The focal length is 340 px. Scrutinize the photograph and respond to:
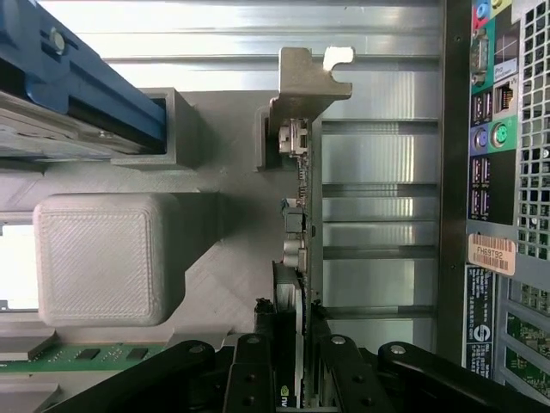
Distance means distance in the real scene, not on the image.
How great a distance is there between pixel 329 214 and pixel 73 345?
0.180 meters

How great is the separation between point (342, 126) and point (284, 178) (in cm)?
5.0

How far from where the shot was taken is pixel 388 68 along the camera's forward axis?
0.211 metres

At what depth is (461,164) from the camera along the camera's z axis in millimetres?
198

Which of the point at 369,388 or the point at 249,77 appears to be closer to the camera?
the point at 369,388

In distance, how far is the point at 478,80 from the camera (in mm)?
183

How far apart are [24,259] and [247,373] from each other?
176 mm

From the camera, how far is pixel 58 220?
6.9 centimetres

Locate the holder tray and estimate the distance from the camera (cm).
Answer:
[216,258], 21.2 cm

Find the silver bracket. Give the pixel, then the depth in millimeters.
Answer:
[307,85], 102 millimeters

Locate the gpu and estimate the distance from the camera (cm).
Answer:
[296,249], 14.4 cm

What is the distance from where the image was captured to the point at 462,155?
19.7 cm

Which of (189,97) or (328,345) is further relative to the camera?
(189,97)

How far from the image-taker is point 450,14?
19.3 centimetres

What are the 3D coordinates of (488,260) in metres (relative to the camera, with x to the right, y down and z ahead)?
(0.115, 0.027, 0.181)

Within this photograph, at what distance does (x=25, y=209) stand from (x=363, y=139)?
214mm

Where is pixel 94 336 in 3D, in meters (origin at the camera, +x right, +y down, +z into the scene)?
(-0.113, 0.080, 0.211)

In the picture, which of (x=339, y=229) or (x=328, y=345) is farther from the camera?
(x=339, y=229)

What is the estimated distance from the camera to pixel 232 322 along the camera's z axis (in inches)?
8.44

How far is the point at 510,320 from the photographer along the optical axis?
0.635 feet
